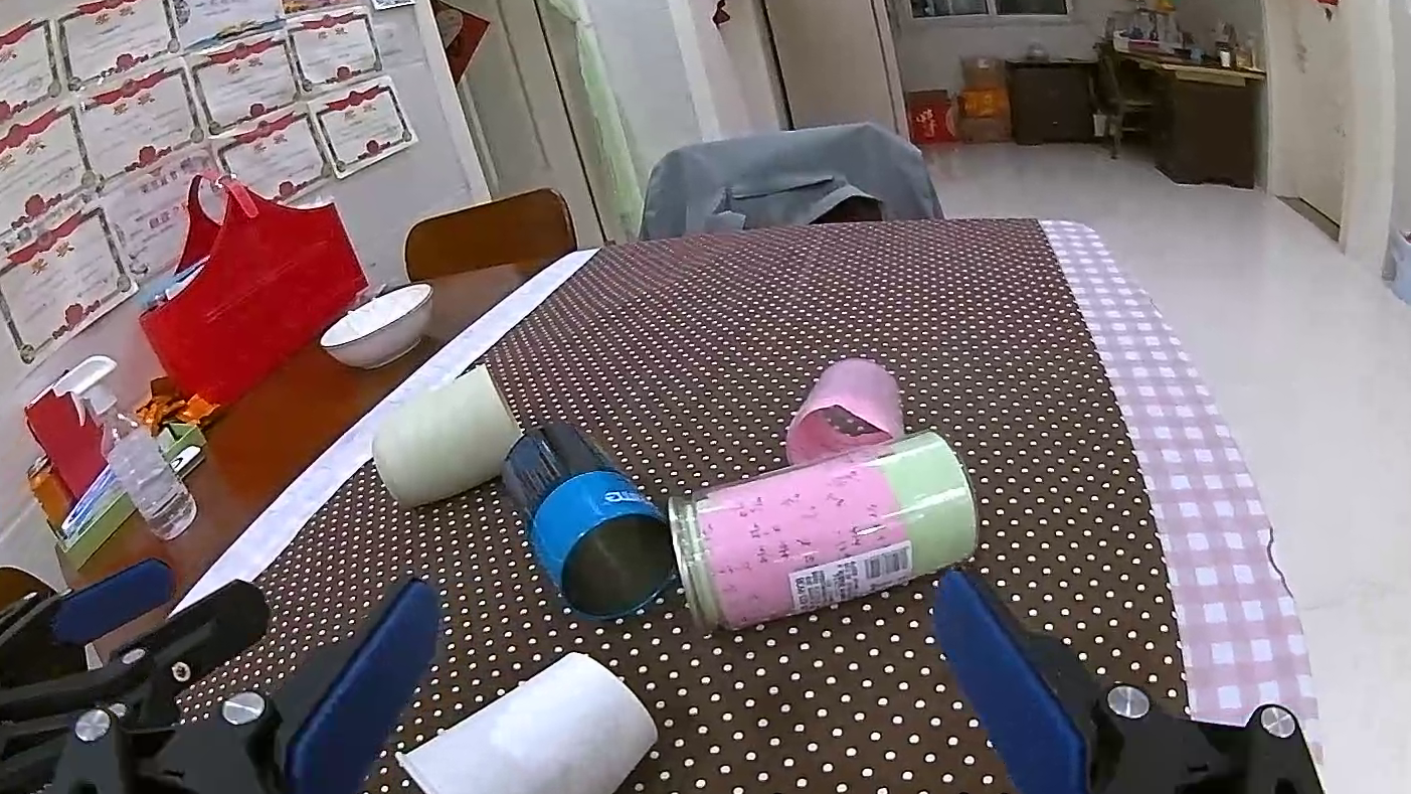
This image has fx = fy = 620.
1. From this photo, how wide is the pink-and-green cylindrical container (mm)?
Roughly 62 millimetres.
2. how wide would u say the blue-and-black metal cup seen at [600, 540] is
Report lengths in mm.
Roughly 60 millimetres.
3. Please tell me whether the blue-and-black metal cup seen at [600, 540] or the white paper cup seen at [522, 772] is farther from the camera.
The blue-and-black metal cup.
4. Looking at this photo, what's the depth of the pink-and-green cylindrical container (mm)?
Roughly 249 millimetres.
